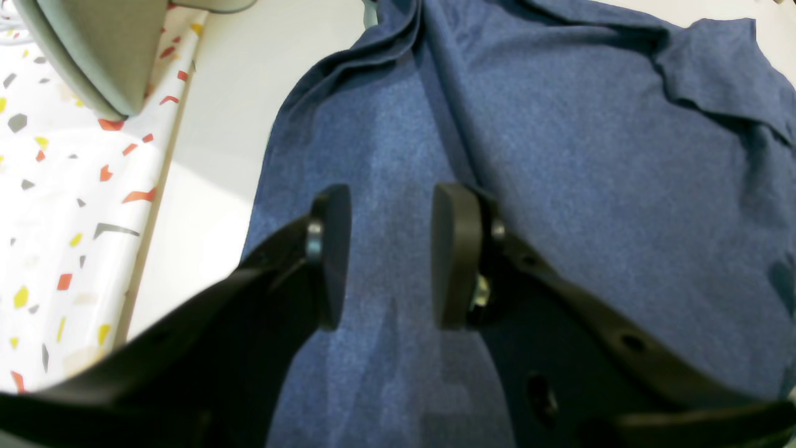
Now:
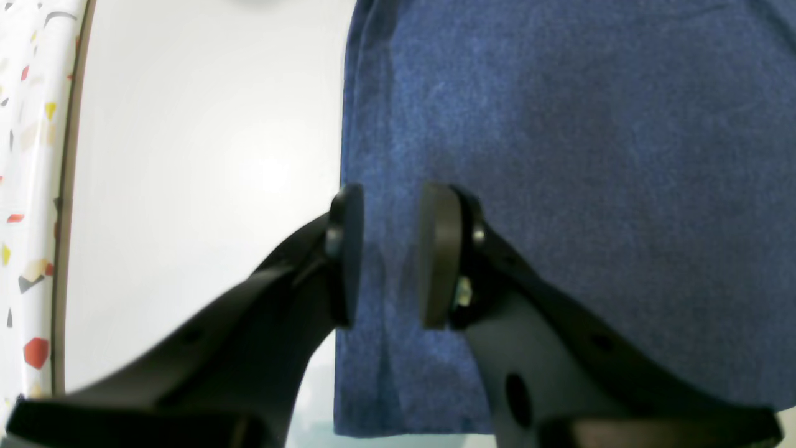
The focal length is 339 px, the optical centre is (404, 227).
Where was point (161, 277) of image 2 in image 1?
out of view
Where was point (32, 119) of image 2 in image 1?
[68, 360]
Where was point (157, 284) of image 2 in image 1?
out of view
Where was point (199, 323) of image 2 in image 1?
on the gripper
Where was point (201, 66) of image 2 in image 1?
hidden
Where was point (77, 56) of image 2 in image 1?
[125, 294]
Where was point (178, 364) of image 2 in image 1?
on the gripper
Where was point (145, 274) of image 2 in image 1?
out of view
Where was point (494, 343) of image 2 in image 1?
on the gripper
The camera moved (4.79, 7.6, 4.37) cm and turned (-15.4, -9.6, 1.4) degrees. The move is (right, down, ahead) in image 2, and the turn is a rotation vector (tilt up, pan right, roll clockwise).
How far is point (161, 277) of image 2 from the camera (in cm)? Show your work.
In image 1: out of view, so can't triangulate
Depth by eye ≈ 16.7 cm
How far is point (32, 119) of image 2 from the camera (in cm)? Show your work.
In image 1: (68, 360)
Lens distortion: too large to triangulate
Depth by eye ≈ 16.7 cm
